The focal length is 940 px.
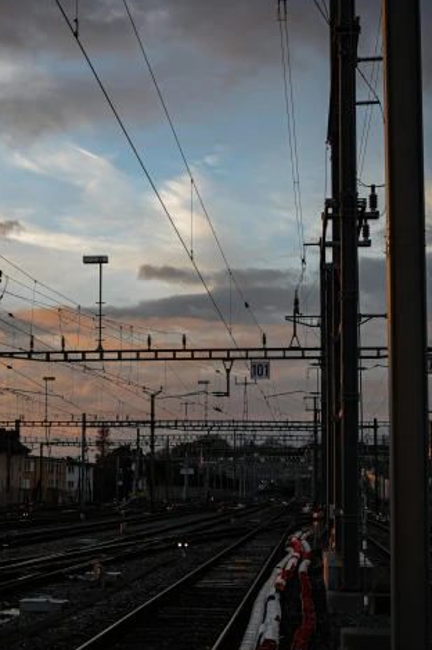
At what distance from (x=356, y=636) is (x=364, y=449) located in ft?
200

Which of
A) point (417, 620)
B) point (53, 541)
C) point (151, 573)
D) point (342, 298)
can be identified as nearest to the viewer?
point (417, 620)

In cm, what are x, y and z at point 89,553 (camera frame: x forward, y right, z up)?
(2760, -376, -678)

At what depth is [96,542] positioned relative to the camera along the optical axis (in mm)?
33939

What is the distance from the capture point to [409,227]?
266 inches

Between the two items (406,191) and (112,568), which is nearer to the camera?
(406,191)

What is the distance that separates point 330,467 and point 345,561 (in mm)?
7093

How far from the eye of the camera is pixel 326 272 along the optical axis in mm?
27778

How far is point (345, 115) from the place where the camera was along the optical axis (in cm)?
1501

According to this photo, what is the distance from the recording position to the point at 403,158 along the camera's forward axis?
22.2 ft

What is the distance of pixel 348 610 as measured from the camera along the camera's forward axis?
15223 millimetres

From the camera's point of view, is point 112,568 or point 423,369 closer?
point 423,369

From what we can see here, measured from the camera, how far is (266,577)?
2201cm

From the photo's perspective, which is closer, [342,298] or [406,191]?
[406,191]

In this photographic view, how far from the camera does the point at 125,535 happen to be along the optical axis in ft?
125

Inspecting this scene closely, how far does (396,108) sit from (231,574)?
17.9 meters

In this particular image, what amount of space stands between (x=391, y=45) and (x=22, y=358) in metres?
32.1

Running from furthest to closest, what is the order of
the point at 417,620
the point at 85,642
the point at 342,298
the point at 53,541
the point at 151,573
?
the point at 53,541, the point at 151,573, the point at 342,298, the point at 85,642, the point at 417,620

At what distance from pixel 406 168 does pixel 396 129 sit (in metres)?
0.29

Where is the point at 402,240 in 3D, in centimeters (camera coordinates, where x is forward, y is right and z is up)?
(678, 132, 60)

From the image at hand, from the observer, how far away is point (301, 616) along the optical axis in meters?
15.7

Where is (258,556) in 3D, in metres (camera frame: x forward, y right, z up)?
(29.21, 1.32, -7.22)

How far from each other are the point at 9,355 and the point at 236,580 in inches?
712
